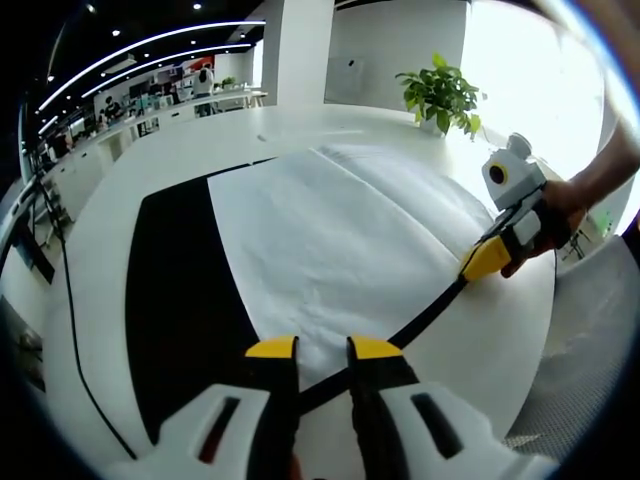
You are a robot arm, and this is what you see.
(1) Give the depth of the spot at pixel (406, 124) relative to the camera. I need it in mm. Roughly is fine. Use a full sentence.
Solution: From the viewpoint of this photo, the spot at pixel (406, 124) is 776 mm away.
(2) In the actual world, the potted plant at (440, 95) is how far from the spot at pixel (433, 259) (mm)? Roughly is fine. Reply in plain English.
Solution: Straight-line distance, the potted plant at (440, 95) to the spot at pixel (433, 259): 782 mm.
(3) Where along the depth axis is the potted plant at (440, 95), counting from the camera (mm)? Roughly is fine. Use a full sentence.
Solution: The distance between the lens and the potted plant at (440, 95) is 576 mm.
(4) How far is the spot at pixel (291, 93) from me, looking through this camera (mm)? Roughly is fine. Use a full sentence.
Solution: The spot at pixel (291, 93) has a depth from the camera of 2289 mm.
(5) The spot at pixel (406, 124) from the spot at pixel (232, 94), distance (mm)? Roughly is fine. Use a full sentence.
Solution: distance from the spot at pixel (406, 124) to the spot at pixel (232, 94) is roughly 2297 mm
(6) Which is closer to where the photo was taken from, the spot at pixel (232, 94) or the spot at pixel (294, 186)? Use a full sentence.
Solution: From the camera's viewpoint, the closer of the spot at pixel (232, 94) and the spot at pixel (294, 186) is the spot at pixel (294, 186).
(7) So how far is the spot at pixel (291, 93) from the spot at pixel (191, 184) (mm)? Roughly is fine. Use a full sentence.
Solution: From the spot at pixel (291, 93) to the spot at pixel (191, 184) it is 2761 mm.
